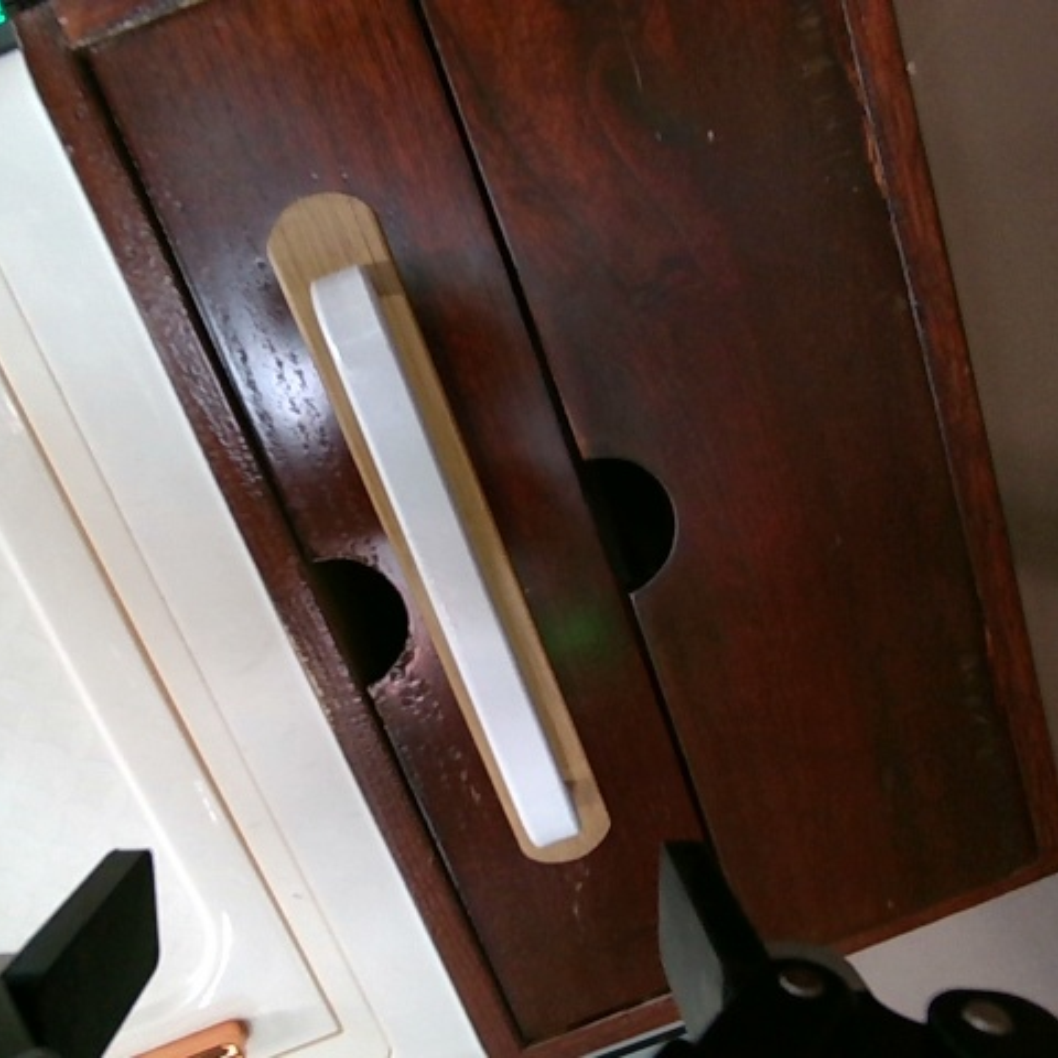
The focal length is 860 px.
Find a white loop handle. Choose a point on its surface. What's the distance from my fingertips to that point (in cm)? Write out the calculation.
Where the fingertips would meet: pixel (401, 815), depth ~ 16.3 cm
White loop handle: pixel (437, 574), depth ~ 21.2 cm
Forward = object depth - fingertip depth = 21.2 - 16.3 = 4.9 cm
Right of the fingertips ~ 0.5 cm
Down from the fingertips ~ -4.4 cm
Total distance = sqrt(forward**2 + right**2 + down**2) = sqrt(4.9**2 + 0.5**2 + (-4.4)**2) = 6.6 cm
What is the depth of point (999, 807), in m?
0.277
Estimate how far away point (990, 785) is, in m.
0.275
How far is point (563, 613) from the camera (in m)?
0.251
